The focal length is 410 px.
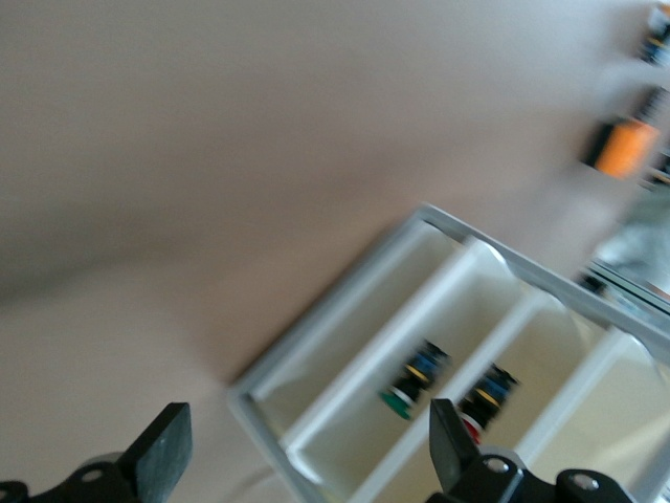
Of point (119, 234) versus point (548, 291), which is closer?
point (119, 234)

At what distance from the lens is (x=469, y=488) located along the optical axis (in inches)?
3.75

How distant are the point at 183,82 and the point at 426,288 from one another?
24.6 cm

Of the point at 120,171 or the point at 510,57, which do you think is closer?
the point at 120,171

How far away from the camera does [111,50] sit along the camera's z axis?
0.19m

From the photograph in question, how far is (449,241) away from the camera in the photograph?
1.310 feet

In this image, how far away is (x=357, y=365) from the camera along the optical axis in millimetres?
336

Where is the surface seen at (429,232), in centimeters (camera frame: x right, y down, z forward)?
(9.1, -2.4, 40.6)

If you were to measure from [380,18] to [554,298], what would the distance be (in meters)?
0.26

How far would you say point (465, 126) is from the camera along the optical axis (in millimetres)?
419

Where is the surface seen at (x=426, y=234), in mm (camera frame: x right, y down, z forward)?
(88, -22, 406)

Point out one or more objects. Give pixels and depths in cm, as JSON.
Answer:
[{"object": "green cap", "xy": [408, 390], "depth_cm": 39.6}]

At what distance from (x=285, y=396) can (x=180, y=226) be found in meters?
0.20

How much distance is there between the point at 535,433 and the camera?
28.6 cm

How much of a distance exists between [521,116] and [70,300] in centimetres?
49.8

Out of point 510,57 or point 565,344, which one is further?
point 510,57

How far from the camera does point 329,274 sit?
1.310 feet

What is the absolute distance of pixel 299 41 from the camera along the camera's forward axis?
0.25m
